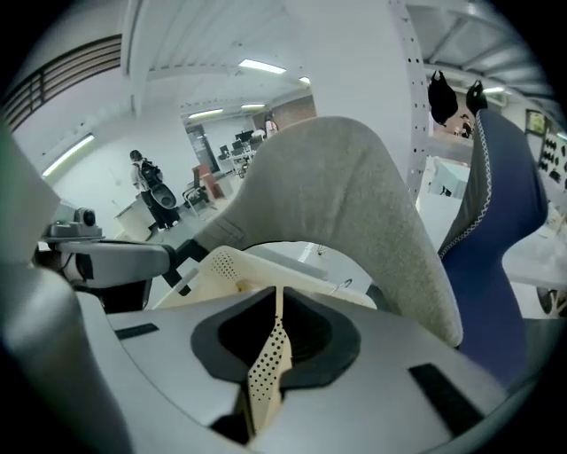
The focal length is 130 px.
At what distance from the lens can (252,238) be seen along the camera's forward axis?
0.36 m

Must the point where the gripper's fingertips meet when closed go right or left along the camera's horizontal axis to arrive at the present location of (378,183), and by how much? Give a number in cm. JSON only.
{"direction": "right", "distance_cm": 14.0}

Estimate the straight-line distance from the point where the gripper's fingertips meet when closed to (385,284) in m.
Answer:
0.19

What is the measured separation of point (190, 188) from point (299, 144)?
3.31m

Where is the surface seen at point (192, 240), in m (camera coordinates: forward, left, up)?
(0.303, 0.226, -0.045)

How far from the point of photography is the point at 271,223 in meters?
0.34

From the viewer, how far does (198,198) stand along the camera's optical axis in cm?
263.3

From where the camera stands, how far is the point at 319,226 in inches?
11.29

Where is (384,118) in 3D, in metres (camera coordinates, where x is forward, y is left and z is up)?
(0.192, -0.210, 0.216)

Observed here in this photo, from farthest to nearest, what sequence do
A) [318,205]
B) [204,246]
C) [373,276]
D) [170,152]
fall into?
[170,152]
[204,246]
[318,205]
[373,276]

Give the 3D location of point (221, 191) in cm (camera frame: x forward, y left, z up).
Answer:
(341.4, 165.4, 85.2)

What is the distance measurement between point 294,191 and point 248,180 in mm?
113

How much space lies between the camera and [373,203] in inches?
6.77

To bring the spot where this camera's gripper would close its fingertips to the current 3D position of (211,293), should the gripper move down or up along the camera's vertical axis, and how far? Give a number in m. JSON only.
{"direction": "down", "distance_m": 0.127}

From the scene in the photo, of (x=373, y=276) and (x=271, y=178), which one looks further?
(x=271, y=178)

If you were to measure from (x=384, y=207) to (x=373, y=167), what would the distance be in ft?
0.19

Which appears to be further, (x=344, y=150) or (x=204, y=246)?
(x=204, y=246)

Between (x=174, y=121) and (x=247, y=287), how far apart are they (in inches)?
161.08

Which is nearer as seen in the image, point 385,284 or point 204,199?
point 385,284

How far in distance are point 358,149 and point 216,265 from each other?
0.38 m

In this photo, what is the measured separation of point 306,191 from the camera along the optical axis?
271 millimetres

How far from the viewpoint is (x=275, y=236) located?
1.164ft

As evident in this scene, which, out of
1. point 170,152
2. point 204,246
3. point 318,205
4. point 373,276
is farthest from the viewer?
point 170,152

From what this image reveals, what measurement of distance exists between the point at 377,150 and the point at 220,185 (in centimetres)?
373.1

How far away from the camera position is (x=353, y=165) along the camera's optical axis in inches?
7.32

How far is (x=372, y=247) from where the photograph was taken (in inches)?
7.62

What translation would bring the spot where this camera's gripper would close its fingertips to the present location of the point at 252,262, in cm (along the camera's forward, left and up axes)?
(16.6, 5.4, -2.9)
